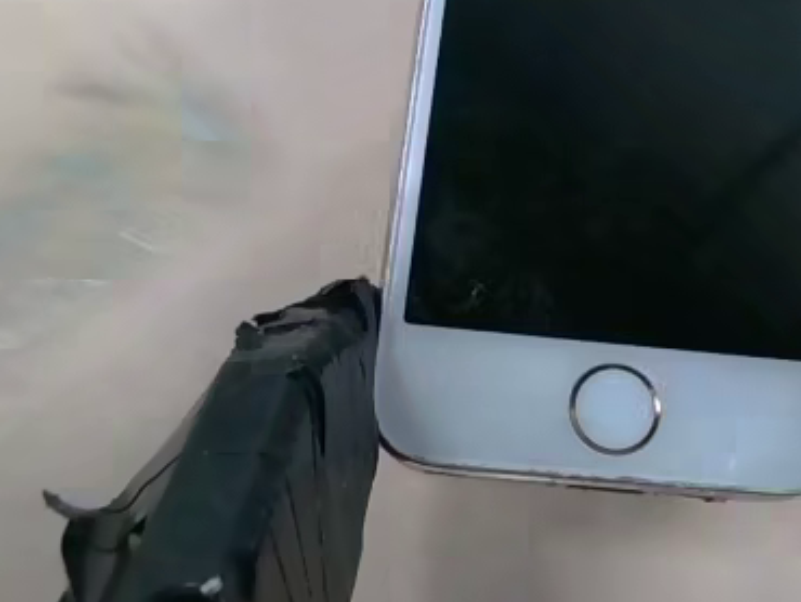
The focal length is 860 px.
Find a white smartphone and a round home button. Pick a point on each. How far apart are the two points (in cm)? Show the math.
White smartphone: pixel (611, 271), depth ≈ 10.2 cm
Round home button: pixel (618, 408), depth ≈ 9.7 cm
Gap in the image plane ≈ 1.5 cm
Depth gap = 10.2 - 9.7 = 0.5 cm
Straight-line distance = √(gap in the image plane² + depth gap²) = √(1.5² + 0.5²) = 1.6 cm
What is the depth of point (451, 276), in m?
0.101
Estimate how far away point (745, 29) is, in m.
0.115
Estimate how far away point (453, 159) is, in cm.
10.6
